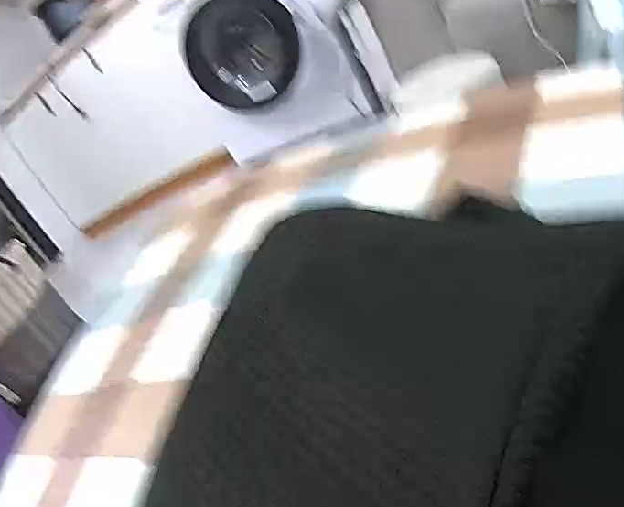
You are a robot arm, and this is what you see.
<question>In this picture, how far from the camera is the surface at column 145, row 268?
[A] 99.3 centimeters
[B] 58.3 centimeters</question>
<answer>B</answer>
<question>Based on this photo, what's the distance between the surface at column 381, row 70 and the surface at column 526, row 462?
[A] 101.2 centimeters
[B] 395.2 centimeters
[C] 200.0 centimeters
[D] 780.9 centimeters</question>
<answer>C</answer>
<question>Ranking the surface at column 240, row 356 and the surface at column 381, row 70 by distance from the camera, which comes out farther?
[A] the surface at column 240, row 356
[B] the surface at column 381, row 70</question>
<answer>B</answer>
<question>How far is the surface at column 336, row 241 from me, looking through this camera?
[A] 28.0 centimeters
[B] 60.6 centimeters</question>
<answer>A</answer>
<question>Estimate the real-world distance between the surface at column 247, row 152 and the surface at column 240, row 356.
[A] 230.7 centimeters
[B] 335.5 centimeters</question>
<answer>A</answer>
<question>Give me the depth of the surface at column 511, row 503.
[A] 21.0 centimeters
[B] 37.2 centimeters
[C] 65.6 centimeters
[D] 11.9 centimeters</question>
<answer>D</answer>
<question>Along the optical axis, what's the offset from the surface at column 526, row 462 to the surface at column 247, row 152?
[A] 508.3 centimeters
[B] 1096.8 centimeters
[C] 235.5 centimeters</question>
<answer>C</answer>
